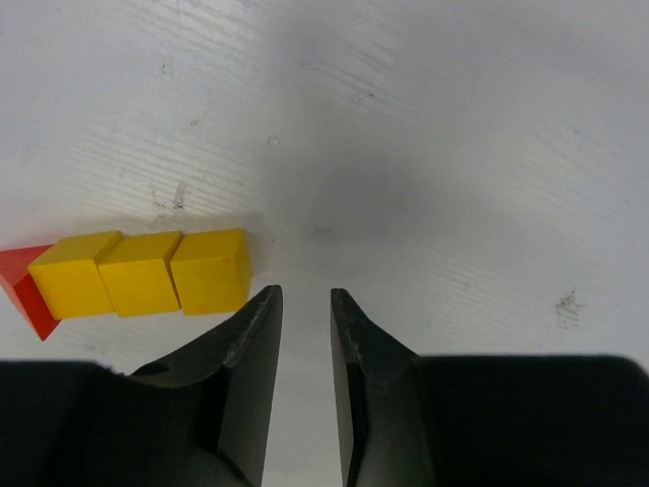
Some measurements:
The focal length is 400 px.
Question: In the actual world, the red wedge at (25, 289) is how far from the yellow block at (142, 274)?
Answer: 4.1 cm

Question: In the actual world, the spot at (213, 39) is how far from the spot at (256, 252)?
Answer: 8.3 cm

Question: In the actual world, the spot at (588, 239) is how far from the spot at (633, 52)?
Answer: 7.8 cm

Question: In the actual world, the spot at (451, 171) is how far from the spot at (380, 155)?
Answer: 3.1 cm

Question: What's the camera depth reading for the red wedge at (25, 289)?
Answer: 14.1 cm

